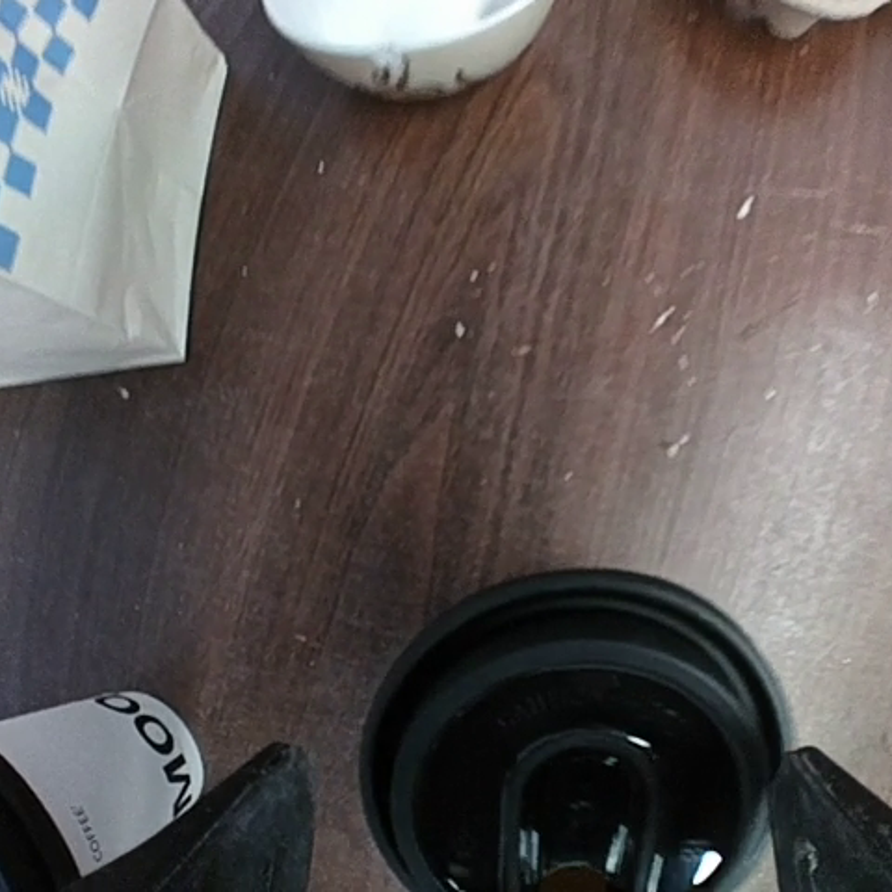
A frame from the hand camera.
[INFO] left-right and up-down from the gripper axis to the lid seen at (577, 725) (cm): right by 0.6 / up by 0.4
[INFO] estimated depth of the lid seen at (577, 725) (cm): 10.1
